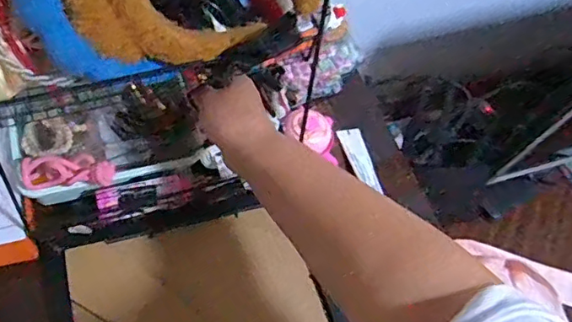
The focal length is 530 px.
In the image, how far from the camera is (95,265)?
1.697 feet

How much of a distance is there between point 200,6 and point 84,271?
286mm

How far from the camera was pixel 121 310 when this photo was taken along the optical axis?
515 millimetres

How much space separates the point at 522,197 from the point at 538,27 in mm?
309

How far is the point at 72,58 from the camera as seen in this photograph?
1.222ft

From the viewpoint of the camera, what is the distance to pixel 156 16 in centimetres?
38.6

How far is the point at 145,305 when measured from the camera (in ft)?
1.719

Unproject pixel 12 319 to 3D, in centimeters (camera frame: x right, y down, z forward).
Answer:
(-26.3, 15.2, 47.9)

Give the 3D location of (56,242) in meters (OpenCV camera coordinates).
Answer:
(-0.237, 0.084, 0.520)

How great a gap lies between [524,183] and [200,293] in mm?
625

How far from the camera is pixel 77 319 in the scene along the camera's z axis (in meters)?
0.497

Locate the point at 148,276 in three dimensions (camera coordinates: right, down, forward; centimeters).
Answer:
(-14.3, 11.6, 53.1)

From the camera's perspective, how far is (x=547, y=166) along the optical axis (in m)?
0.973

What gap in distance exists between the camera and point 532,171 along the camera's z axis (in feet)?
3.166

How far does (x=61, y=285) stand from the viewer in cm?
50.4
